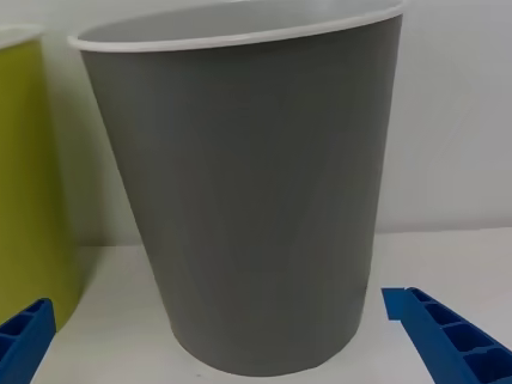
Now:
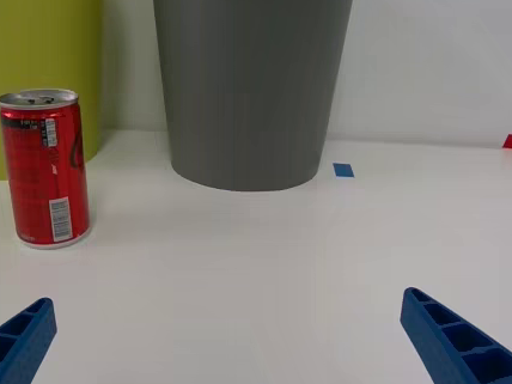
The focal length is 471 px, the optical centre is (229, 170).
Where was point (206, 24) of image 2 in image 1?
[179, 190]
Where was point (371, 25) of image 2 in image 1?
[413, 93]
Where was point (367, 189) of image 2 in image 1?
hidden
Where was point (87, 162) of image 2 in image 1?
[61, 329]
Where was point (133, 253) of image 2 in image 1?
out of view
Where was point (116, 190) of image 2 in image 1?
out of view
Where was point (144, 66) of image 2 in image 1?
hidden
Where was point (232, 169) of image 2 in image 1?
[246, 353]
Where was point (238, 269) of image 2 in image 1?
out of view
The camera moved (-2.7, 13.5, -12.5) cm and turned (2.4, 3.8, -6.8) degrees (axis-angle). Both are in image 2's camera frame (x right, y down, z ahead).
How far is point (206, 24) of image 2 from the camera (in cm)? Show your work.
Same point in image 1: (179, 190)
Lens distortion: small
With the camera's turn undone = (179, 190) rotated by (-2.4, -3.8, 6.8) degrees = (144, 202)
Disparity in y = 202 - 24 = 178 px
Pixels from centre = 202 - 170 = 32 px
Depth = (focal length * move down - pixels from centre * move ahead) / disparity = (471 * 13.5 - 32 * (-12.5)) / 178 = (6358.5 - (-400)) / 178 = 6758.5 / 178 = 38.0 cm
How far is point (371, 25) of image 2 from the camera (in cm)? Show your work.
Same point in image 1: (413, 93)
Lens distortion: small
With the camera's turn undone = (413, 93) rotated by (-2.4, -3.8, 6.8) degrees = (383, 134)
Disparity in y = 134 - 25 = 109 px
Pixels from centre = 134 - 170 = -36 px
Depth = (focal length * move down - pixels from centre * move ahead) / disparity = (471 * 13.5 - (-36) * (-12.5)) / 109 = (6358.5 - 450) / 109 = 5908.5 / 109 = 54.2 cm
